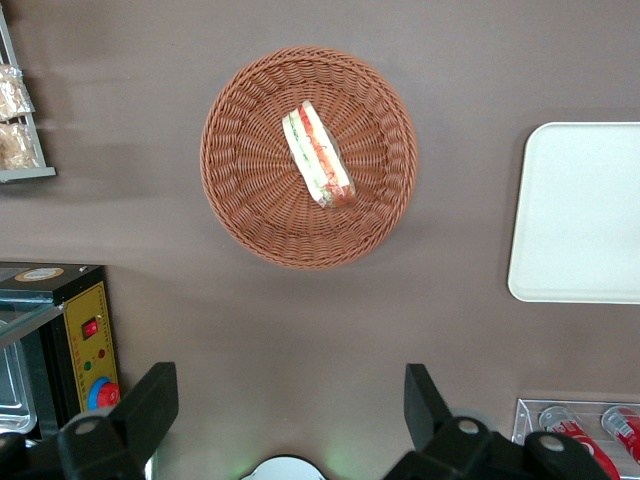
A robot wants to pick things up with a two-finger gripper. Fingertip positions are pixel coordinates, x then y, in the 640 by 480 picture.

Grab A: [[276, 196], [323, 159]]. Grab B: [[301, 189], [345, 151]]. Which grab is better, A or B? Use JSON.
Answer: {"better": "B", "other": "finger_hits_object"}

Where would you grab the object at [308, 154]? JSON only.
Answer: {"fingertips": [[299, 189], [346, 149]]}

